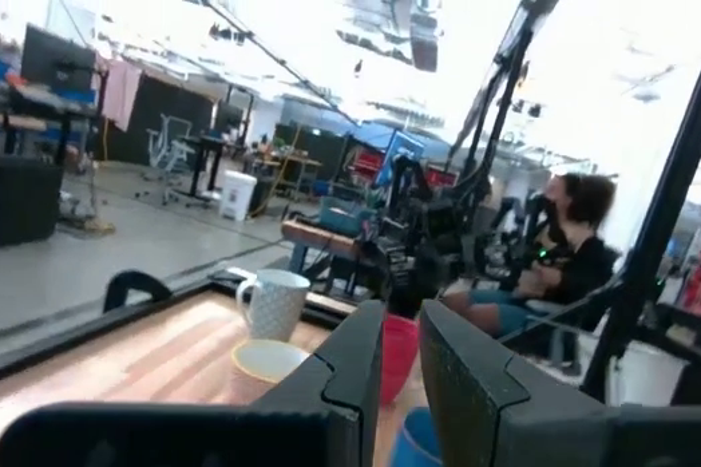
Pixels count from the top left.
* **lateral and vertical fingertip move to the blue mug at (415, 456) (cm):** 2.8 to the right; 21.9 down
